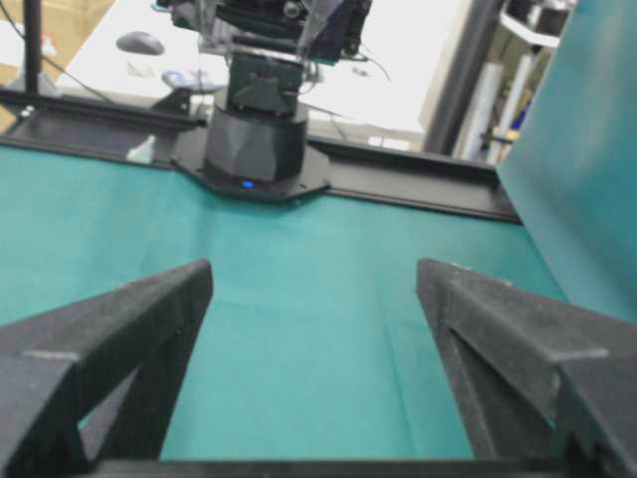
Q1. Estimate how far from the lens the point at <262, 159> is. A rough figure will do.
A1. Approx. 662 mm

Q2. Estimate depth: the point at <286, 90>. A rough figure will do.
A2. Approx. 629 mm

Q3. Is the point at <270, 99> at less than 800 mm from the camera? True or false?
A3. True

Q4. Please give distance of the point at <259, 102> from the point at <262, 159>. A rough figure will do.
A4. Approx. 60 mm

Q5. how far away is the point at <259, 102> from the camera in this shot
A rough figure will do.
A5. Approx. 632 mm

